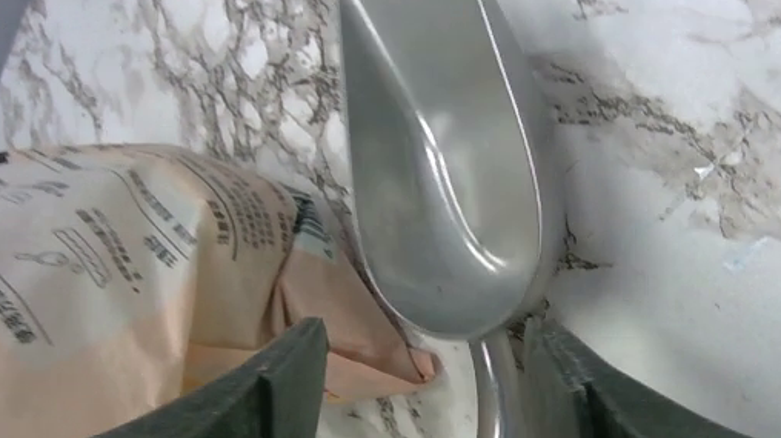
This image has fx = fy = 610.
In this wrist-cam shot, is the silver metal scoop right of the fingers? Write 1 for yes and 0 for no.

1

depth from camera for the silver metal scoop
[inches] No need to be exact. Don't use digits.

Nine inches

